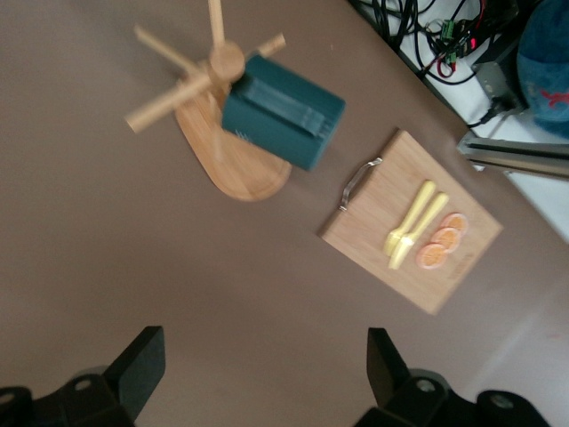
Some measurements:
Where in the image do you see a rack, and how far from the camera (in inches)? column 238, row 171, 22 inches
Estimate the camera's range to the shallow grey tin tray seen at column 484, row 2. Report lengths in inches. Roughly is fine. I can't see the shallow grey tin tray here.
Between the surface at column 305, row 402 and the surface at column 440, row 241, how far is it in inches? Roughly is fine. Looks like 17 inches.
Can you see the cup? Yes.
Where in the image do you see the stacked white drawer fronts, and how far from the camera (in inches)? No stacked white drawer fronts in view, so I can't say.
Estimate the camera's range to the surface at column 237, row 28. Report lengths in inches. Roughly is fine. About 20 inches from the camera.
